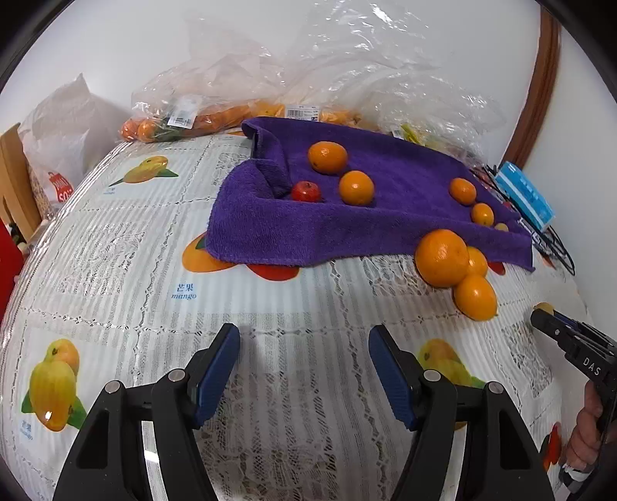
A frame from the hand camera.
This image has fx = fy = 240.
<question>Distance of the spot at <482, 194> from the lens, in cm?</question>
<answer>26.7 cm.</answer>
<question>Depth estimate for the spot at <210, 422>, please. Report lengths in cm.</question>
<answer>8.7 cm.</answer>
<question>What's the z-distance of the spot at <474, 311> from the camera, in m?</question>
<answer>0.141 m.</answer>
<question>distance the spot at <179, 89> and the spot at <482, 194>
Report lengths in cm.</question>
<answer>45.5 cm.</answer>
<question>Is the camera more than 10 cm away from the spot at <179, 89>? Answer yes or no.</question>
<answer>Yes.</answer>
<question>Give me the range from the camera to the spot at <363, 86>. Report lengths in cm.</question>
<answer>28.2 cm.</answer>
